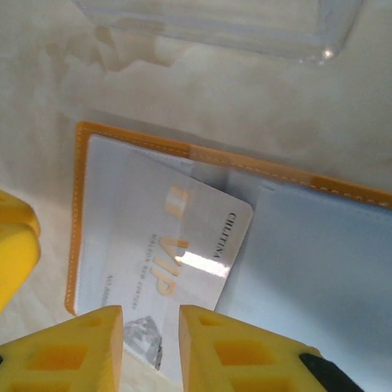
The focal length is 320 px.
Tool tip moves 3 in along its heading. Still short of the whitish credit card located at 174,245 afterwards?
No.

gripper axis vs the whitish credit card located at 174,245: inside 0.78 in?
Yes.

